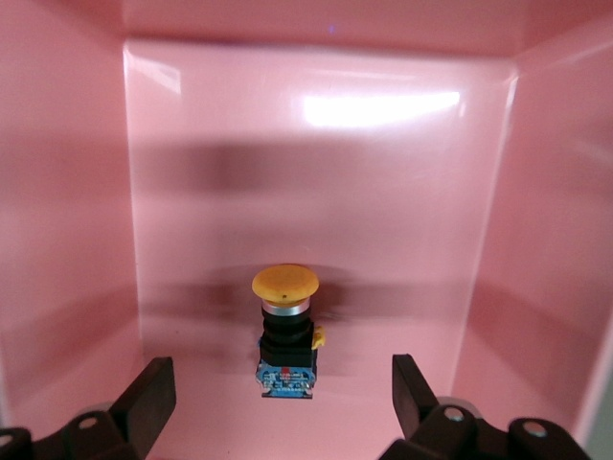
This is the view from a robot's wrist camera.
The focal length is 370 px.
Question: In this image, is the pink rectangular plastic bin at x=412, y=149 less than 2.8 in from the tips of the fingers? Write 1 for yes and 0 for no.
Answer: 0

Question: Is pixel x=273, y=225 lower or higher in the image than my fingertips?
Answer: higher

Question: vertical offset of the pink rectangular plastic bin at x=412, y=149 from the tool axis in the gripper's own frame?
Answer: 4.0 in up

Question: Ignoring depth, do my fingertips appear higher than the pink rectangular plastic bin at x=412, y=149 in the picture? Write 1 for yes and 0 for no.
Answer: 0

